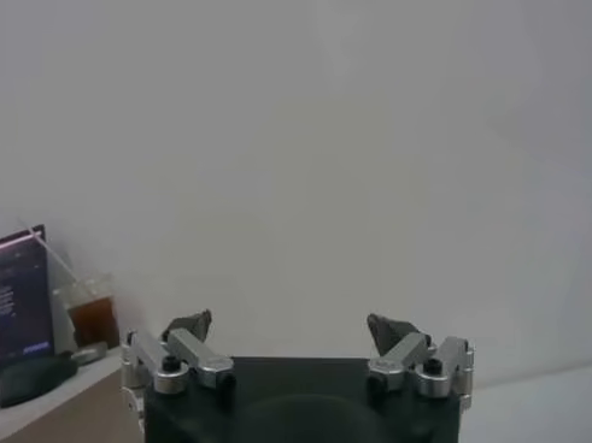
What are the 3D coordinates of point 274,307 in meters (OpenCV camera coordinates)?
(-0.037, 0.144, 0.663)

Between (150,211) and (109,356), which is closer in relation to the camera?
(109,356)

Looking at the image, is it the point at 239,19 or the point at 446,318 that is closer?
the point at 446,318

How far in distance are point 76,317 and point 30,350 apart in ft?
0.478

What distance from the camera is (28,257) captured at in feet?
2.429

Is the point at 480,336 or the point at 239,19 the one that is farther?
the point at 239,19

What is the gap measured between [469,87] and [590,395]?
43.4 centimetres

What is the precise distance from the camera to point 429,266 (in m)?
0.612

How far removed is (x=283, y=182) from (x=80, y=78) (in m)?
0.457

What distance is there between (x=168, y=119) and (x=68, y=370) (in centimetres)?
43.6

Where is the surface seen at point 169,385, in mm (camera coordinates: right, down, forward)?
(-49, 63, 149)

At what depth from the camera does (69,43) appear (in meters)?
0.751

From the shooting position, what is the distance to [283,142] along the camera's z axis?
65.9 cm

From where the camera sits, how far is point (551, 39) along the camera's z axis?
585 millimetres

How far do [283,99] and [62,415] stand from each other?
0.598 metres

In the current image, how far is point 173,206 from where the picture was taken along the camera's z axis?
2.305ft

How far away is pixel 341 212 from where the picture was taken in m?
0.640

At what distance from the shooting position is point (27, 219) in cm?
77.5

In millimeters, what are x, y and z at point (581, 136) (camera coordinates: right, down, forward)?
(398, -118, 576)

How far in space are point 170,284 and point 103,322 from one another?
128 mm

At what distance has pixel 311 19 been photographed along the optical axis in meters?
0.654
